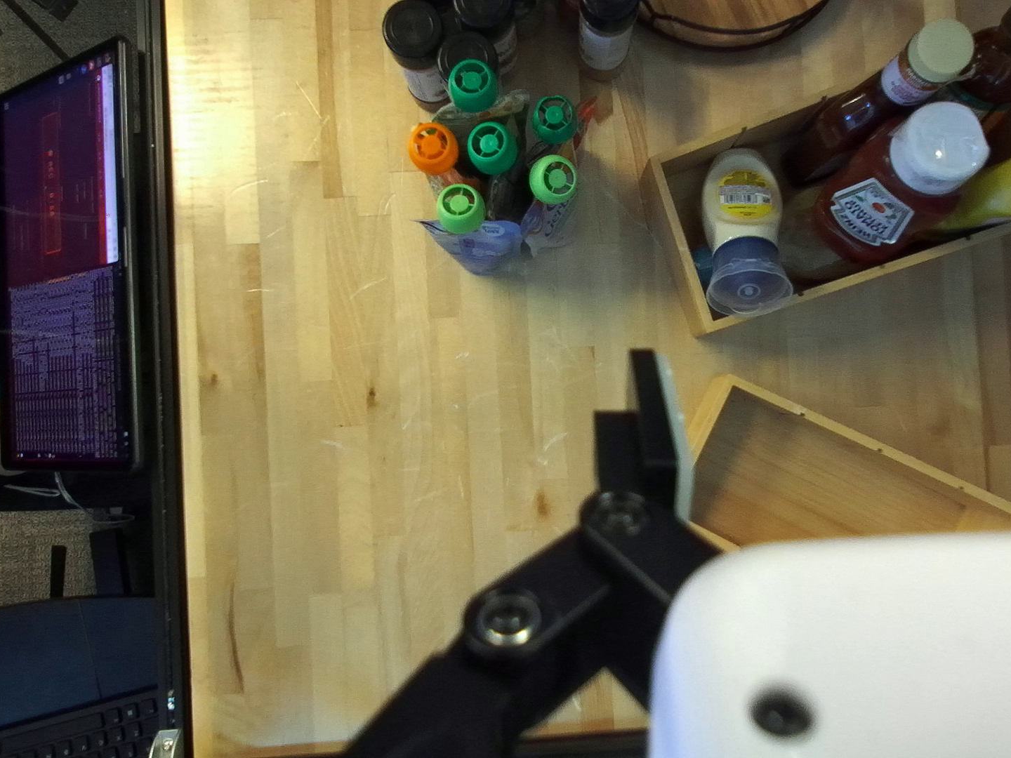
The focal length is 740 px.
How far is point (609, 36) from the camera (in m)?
0.565
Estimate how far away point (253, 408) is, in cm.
62.8
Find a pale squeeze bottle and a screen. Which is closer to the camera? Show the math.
Pale squeeze bottle: at (743, 211), depth ≈ 56.6 cm
Screen: at (69, 268), depth ≈ 64.6 cm
Compare the depths: 56.6 < 64.6
Closer to the camera: pale squeeze bottle
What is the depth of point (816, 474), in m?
0.632
